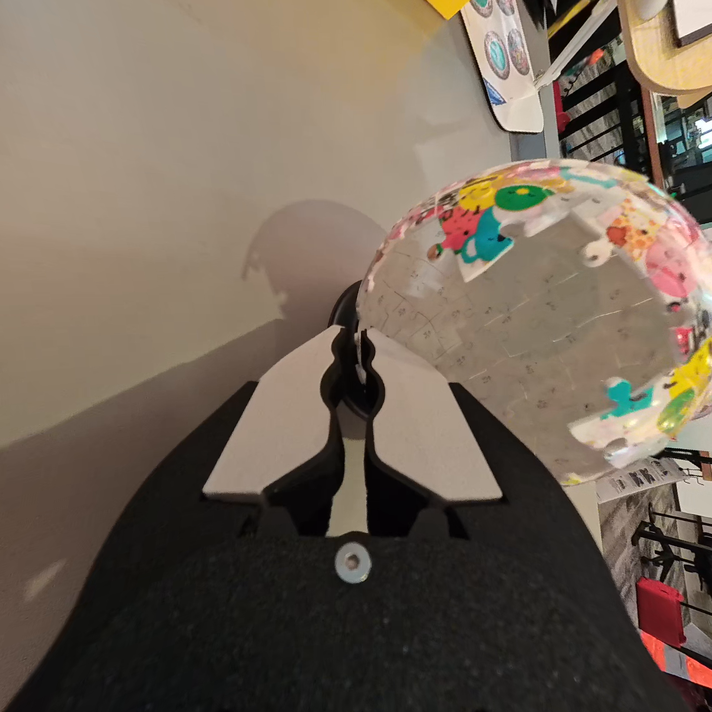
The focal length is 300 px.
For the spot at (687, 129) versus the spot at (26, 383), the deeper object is the spot at (687, 129).
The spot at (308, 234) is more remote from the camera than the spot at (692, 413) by 8 cm.
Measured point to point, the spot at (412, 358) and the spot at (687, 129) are 488 cm apart.
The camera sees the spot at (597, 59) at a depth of 261 cm.
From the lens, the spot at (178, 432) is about 11 cm away.
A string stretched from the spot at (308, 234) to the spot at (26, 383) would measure 12 cm.
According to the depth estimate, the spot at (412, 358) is 10 cm from the camera.
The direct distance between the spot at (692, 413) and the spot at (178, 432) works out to 16 cm.
